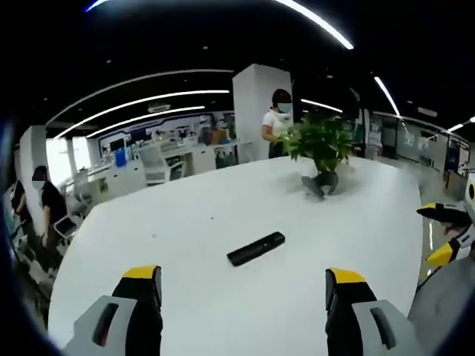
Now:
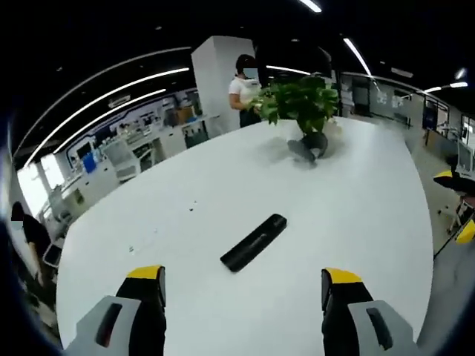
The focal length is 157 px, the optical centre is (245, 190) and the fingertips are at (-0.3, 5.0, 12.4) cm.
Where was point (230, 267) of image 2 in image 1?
[234, 263]
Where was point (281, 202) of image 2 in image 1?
[286, 225]
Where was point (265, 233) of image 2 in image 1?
[267, 243]
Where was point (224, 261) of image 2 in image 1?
[230, 257]
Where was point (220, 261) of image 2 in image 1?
[226, 256]
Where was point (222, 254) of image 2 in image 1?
[229, 252]
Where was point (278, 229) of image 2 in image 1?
[277, 243]
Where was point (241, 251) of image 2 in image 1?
[245, 253]
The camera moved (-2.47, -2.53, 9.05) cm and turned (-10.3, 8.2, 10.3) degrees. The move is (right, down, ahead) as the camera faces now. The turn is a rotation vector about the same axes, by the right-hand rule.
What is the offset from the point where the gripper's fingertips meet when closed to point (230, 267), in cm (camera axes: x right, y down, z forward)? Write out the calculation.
Match in image 1: (234, 263)
Lens distortion: small
Without the rotation = (234, 263) rotated by (10.3, -8.2, -10.3) degrees = (223, 235)
Disparity in y = 235 − 267 = -32 px
Pixels from centre = 235 − 190 = 45 px
Depth = (focal length × move down − pixels from centre × move ahead) ÷ disparity = (157 × (-2.53) − 45 × 9.05) ÷ (-32) = (-397.21 − 407.25) ÷ (-32) = -804.46 ÷ (-32) = 25.1 cm
Right of the camera ≈ -2.7 cm
Down from the camera ≈ 13.6 cm
From the fingertips = (right, down, depth) − fingertips = (-2.7, 13.6, 25.1) − (-0.3, 5.0, 12.4) = (-2.4, 8.6, 12.7) cm
Between the fingers? no
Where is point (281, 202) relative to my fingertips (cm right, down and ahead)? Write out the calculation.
Match in image 1: (286, 225)
Lens distortion: too large to triangulate
Depth by eye ≈ 37.2 cm
Right of the camera ≈ 8.7 cm
Down from the camera ≈ 3.1 cm
From the fingertips = (right, down, depth) − fingertips = (8.7, 3.1, 37.2) − (-0.3, 5.0, 12.4) = (9.0, -1.9, 24.8) cm
Between the fingers? no
